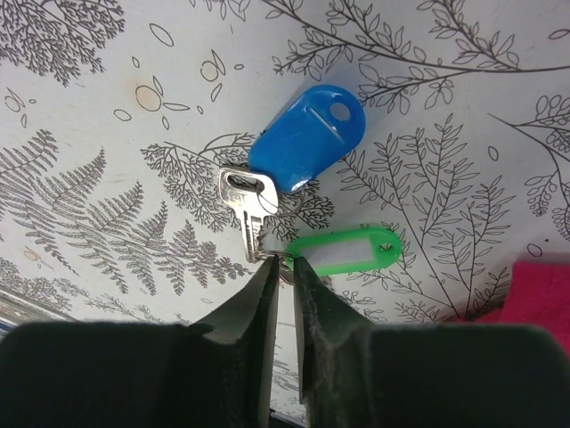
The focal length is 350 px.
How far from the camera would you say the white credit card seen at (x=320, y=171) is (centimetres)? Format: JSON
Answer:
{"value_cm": null}
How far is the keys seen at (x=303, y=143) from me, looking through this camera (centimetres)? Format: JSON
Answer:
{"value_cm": 11.0}
